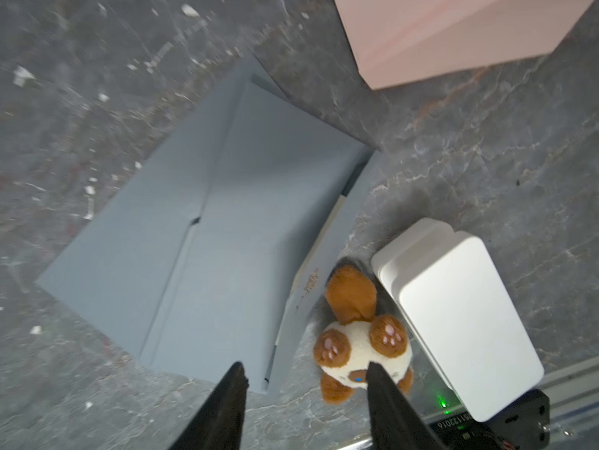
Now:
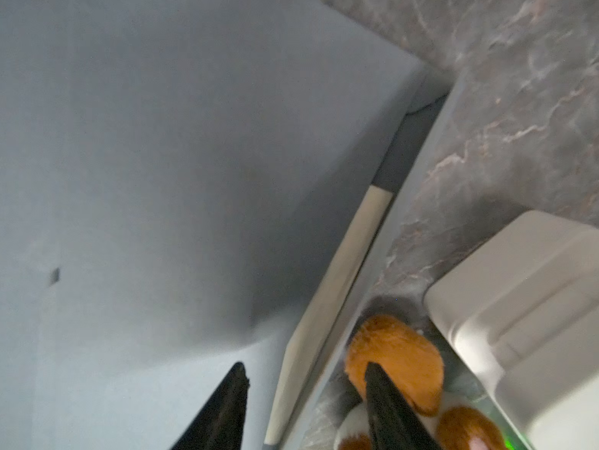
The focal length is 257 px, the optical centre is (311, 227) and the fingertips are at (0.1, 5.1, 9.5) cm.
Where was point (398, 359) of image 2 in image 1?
[352, 287]
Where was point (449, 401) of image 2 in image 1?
[379, 312]
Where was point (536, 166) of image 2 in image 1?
[425, 194]
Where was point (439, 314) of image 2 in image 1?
[376, 267]
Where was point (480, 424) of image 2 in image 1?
[391, 319]
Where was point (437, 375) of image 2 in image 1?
[372, 296]
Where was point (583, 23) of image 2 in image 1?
[437, 133]
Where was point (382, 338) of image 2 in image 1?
[345, 275]
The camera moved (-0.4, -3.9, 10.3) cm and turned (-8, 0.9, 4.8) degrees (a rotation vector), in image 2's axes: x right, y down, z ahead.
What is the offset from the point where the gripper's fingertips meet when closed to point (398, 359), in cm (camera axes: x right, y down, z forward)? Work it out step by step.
Same point in image 1: (352, 287)
Lens distortion: small
With the camera's turn undone = (352, 287) rotated by (8, -0.9, -4.8) degrees = (350, 247)
Parallax in y = 247 - 359 = -112 px
Pixels from centre = 247 - 227 = 20 px
Depth = (focal length * move down - pixels from centre * move ahead) / parallax = (257 * (-3.9) - 20 * 10.3) / (-112) = (-1002.3 - 206) / (-112) = -1208.3 / (-112) = 10.8 cm
Right of the camera ≈ 3.7 cm
Down from the camera ≈ 5.2 cm
From the fingertips = (right, down, depth) - fingertips = (3.7, 5.2, 10.8) - (0.1, 5.1, 9.5) = (3.6, 0.1, 1.3) cm
Would closing now pinch that exact spot? maybe
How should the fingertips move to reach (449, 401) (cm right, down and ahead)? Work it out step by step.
Same point in image 1: (379, 312)
Lens distortion: small
With the camera's turn undone = (379, 312) rotated by (8, -0.9, -4.8) degrees = (378, 268)
Parallax in y = 268 - 401 = -133 px
Pixels from centre = 268 - 227 = 41 px
Depth = (focal length * move down - pixels from centre * move ahead) / parallax = (257 * (-3.9) - 41 * 10.3) / (-133) = (-1002.3 - 422.3) / (-133) = -1424.6 / (-133) = 10.7 cm
Right of the camera ≈ 5.8 cm
Down from the camera ≈ 6.8 cm
From the fingertips = (right, down, depth) - fingertips = (5.8, 6.8, 10.7) - (0.1, 5.1, 9.5) = (5.7, 1.7, 1.2) cm
Would closing now pinch that exact spot? no
